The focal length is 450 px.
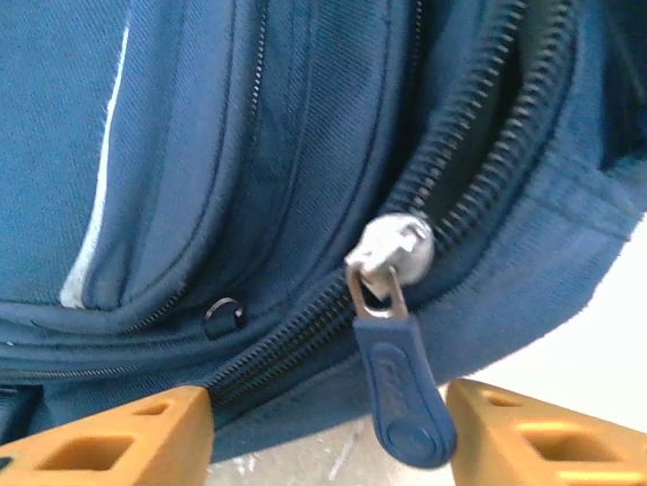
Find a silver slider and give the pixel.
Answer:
(393, 248)

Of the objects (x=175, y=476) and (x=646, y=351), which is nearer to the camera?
(x=175, y=476)

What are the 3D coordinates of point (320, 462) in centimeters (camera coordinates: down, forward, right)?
(8.2, 16.7, -0.1)

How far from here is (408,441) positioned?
0.257 ft

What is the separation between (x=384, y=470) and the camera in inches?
6.27

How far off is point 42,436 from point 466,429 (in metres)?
0.07

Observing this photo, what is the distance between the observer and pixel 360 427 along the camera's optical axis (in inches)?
6.48

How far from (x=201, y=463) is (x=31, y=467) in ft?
0.10

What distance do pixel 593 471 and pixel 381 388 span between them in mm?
32

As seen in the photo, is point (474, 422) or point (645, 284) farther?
point (645, 284)

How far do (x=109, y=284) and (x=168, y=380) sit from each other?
33 mm

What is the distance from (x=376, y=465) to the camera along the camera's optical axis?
160 millimetres

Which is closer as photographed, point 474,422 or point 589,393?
point 474,422

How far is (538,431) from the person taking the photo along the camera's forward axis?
72 millimetres

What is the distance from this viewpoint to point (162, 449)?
2.59 inches

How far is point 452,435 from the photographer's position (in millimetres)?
75

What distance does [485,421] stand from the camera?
72mm

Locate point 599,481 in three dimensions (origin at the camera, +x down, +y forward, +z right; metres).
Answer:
(0.032, 0.059, 0.036)
